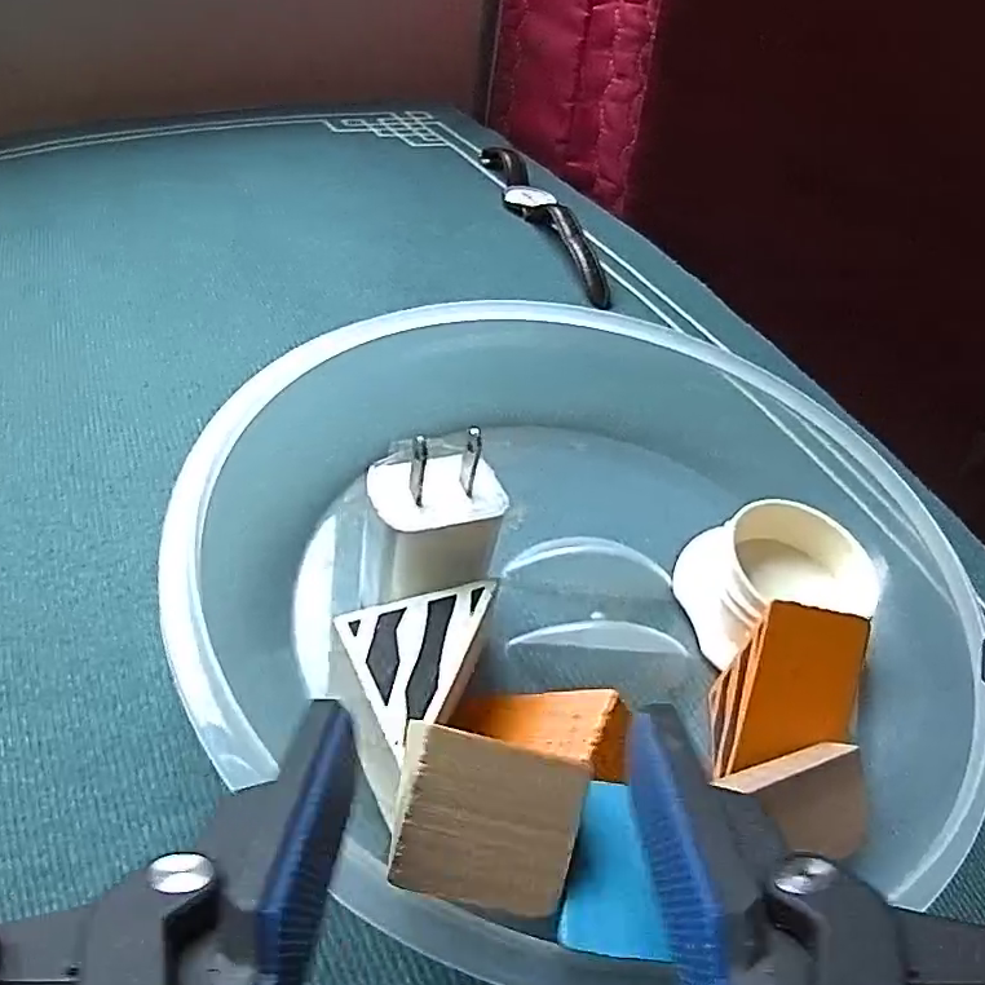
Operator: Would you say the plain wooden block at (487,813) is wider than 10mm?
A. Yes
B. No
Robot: A.
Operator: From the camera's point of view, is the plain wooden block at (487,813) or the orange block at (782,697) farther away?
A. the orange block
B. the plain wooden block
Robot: A.
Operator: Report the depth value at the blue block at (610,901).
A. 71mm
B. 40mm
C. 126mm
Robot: C.
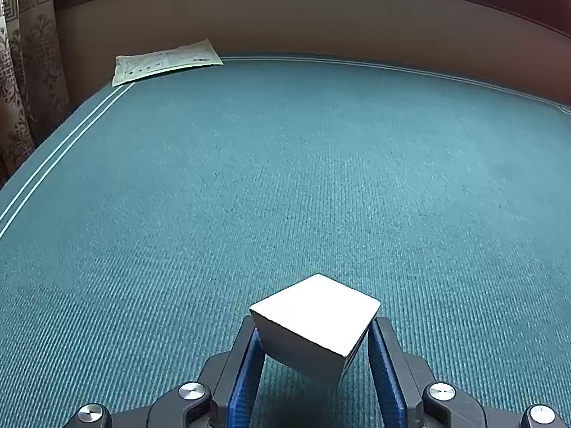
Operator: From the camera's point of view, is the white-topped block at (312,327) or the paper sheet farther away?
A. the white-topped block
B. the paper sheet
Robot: B.
